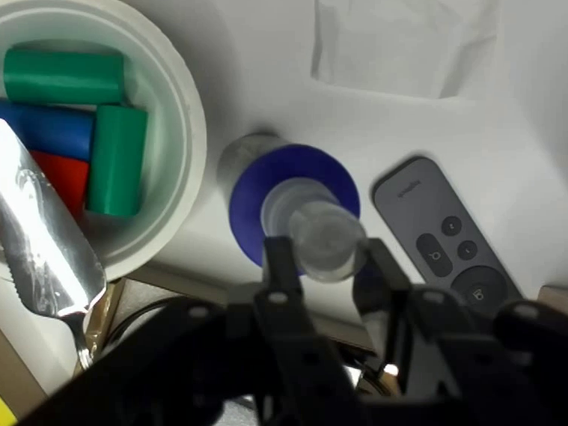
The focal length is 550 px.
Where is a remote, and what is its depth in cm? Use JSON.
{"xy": [421, 209], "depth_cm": 34.7}
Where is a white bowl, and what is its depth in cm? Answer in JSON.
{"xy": [58, 16], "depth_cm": 28.1}
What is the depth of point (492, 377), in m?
0.09
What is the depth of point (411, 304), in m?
0.12
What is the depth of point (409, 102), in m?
0.34
